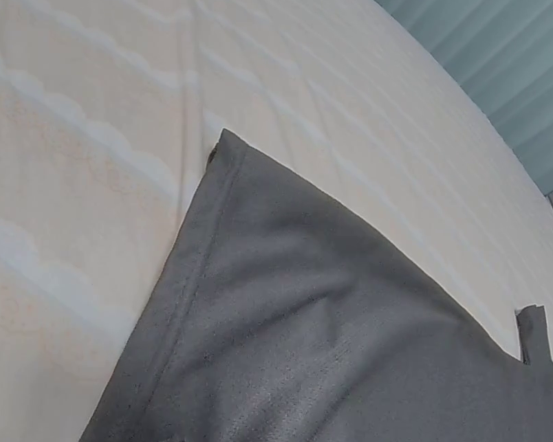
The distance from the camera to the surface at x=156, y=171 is 17.4cm.
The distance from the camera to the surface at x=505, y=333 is 36.5cm.
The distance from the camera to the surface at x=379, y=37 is 71.6cm.
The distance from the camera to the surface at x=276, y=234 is 18.7cm.
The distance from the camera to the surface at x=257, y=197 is 18.7cm.
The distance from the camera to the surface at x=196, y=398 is 12.0cm.
